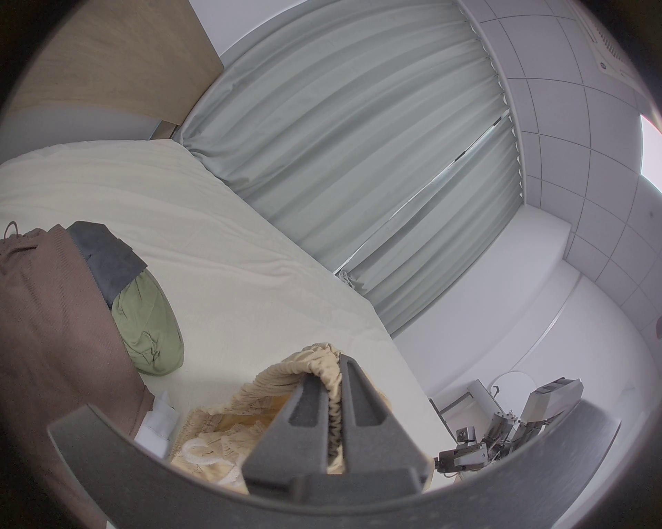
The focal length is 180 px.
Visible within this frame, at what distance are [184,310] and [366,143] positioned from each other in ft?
3.944

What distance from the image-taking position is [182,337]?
0.205 metres

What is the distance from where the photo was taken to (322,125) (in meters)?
0.859

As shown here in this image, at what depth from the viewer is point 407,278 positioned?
5.532ft

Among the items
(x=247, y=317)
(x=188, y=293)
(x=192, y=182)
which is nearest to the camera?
(x=188, y=293)

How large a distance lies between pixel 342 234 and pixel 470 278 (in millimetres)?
1792

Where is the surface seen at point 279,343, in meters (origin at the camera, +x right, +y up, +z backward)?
(-0.123, -0.189, -0.399)

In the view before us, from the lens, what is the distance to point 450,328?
1.836 meters

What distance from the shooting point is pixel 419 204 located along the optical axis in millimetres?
1288

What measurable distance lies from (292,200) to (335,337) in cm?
83.7

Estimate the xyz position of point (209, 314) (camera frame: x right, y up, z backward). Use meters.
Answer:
(-0.236, -0.096, -0.300)

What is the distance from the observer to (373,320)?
1.287m

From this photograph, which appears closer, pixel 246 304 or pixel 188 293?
pixel 188 293

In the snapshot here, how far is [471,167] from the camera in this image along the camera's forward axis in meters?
1.199

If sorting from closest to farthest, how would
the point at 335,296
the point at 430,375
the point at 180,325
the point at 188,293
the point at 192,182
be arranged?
the point at 180,325
the point at 188,293
the point at 192,182
the point at 335,296
the point at 430,375

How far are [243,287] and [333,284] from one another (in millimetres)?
779

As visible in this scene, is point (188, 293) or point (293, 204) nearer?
point (188, 293)

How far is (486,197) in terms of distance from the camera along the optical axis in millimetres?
1413

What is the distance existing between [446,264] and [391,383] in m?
1.516

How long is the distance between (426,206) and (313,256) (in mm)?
1003

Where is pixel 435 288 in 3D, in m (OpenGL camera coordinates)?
(1.200, -0.266, -1.873)

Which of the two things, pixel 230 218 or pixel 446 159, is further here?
pixel 446 159

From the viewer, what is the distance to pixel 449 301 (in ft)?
6.336
